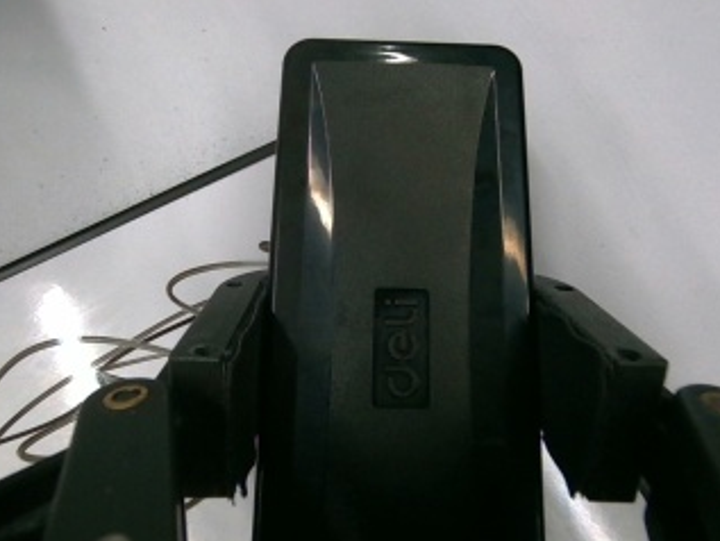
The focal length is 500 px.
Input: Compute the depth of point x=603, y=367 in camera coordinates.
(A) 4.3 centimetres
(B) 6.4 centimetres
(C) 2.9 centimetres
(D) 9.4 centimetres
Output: (B) 6.4 centimetres
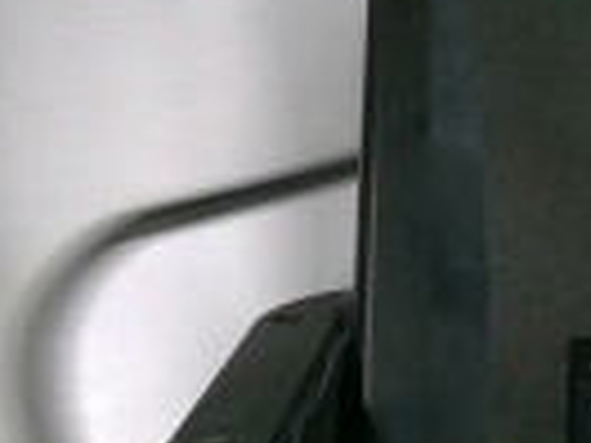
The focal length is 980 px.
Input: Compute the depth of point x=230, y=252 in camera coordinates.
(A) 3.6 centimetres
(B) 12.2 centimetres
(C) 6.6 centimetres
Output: (B) 12.2 centimetres
